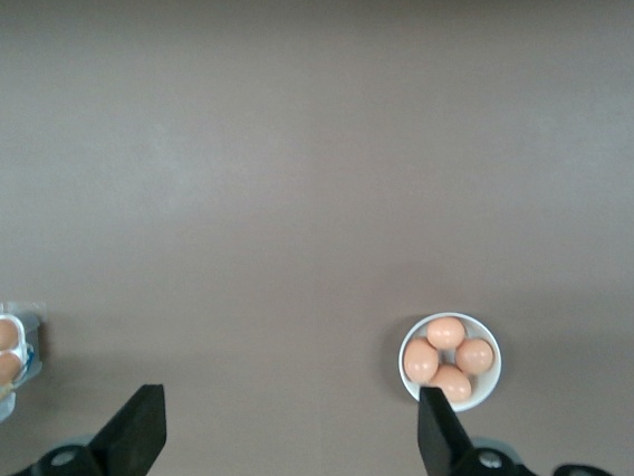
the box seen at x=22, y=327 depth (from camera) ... 578mm
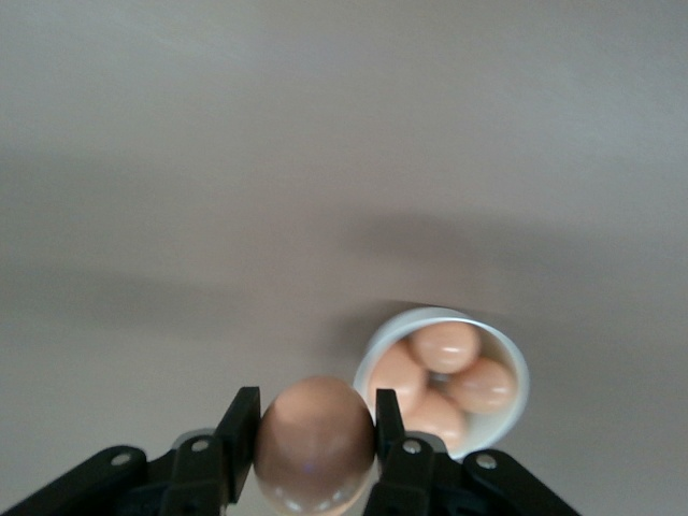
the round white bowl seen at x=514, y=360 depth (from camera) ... 294mm
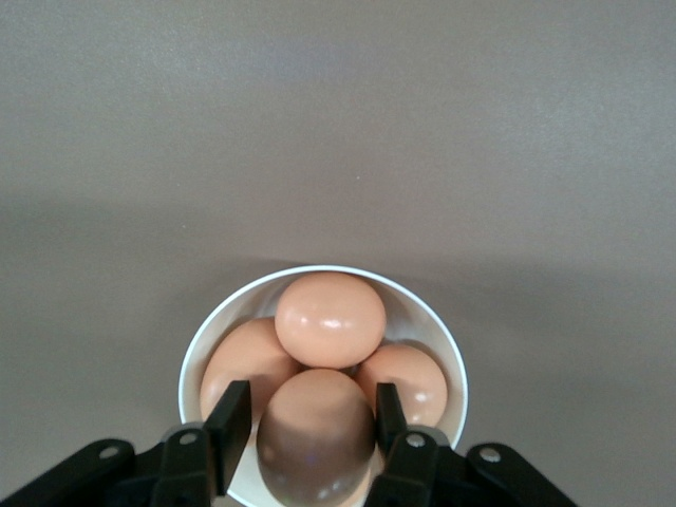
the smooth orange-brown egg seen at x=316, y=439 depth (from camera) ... 136mm
